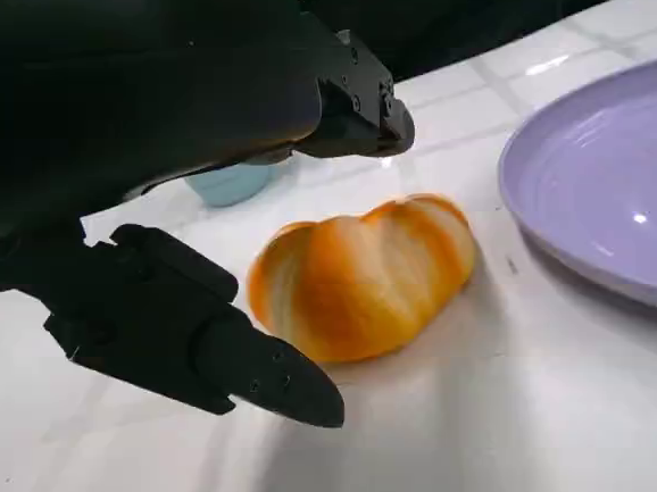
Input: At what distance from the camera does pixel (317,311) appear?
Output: approx. 164 millimeters
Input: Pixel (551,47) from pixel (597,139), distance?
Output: approx. 201 millimeters
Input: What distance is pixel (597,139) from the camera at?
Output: approx. 229 millimeters
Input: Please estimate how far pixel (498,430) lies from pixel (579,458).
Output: approx. 23 millimeters
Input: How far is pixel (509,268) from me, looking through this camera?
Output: approx. 196 millimeters
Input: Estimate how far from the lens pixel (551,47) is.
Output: approx. 384 millimeters
